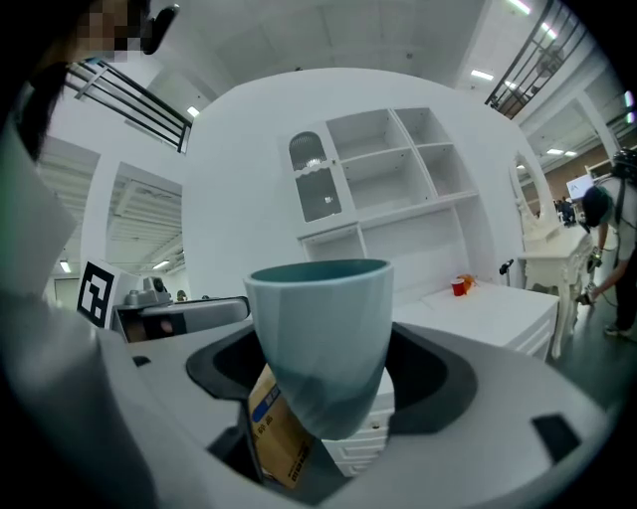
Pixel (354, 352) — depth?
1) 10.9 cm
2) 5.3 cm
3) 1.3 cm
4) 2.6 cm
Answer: 2
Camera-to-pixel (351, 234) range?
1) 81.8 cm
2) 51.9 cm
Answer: 1
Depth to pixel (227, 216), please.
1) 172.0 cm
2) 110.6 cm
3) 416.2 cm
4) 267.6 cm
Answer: 2
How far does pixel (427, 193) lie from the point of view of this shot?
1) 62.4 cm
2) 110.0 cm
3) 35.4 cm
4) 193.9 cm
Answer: 1
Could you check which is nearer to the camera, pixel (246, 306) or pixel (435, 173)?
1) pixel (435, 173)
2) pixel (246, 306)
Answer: 2
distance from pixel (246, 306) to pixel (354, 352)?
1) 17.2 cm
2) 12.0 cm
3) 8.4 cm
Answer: 2
